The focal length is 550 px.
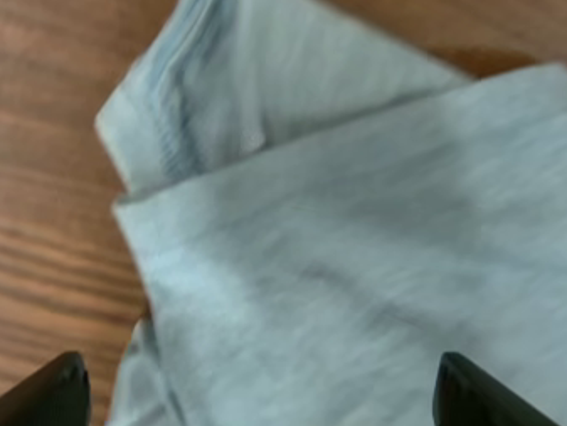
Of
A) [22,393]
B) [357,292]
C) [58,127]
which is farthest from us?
[357,292]

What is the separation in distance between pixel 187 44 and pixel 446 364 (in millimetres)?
96

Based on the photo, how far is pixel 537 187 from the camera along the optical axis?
169mm

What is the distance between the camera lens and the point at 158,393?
6.35 inches

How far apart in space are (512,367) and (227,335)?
0.099m

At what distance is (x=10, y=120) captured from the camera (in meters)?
0.134

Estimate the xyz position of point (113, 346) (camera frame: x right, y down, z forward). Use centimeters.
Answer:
(-5.1, 4.0, 16.4)

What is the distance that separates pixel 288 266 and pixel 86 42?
0.080 metres

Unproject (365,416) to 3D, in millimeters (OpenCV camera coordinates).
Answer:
(25, 63, 173)

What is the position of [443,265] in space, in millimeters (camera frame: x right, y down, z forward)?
(48, 16, 168)

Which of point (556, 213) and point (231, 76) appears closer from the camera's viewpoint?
point (231, 76)

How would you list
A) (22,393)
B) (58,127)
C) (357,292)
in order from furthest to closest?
(357,292) → (58,127) → (22,393)

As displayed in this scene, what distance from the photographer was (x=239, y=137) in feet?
0.487

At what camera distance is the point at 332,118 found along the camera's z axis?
152 millimetres

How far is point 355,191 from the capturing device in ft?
0.511

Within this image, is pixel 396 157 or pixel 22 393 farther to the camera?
pixel 396 157

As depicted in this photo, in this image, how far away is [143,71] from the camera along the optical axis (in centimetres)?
13.7

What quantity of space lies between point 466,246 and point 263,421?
0.081m

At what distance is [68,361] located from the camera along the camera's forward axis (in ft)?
0.289

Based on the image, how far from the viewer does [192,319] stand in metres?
0.153

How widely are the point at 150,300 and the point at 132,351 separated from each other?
0.83 inches

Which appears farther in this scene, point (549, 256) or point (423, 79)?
point (549, 256)

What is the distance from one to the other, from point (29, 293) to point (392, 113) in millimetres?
113
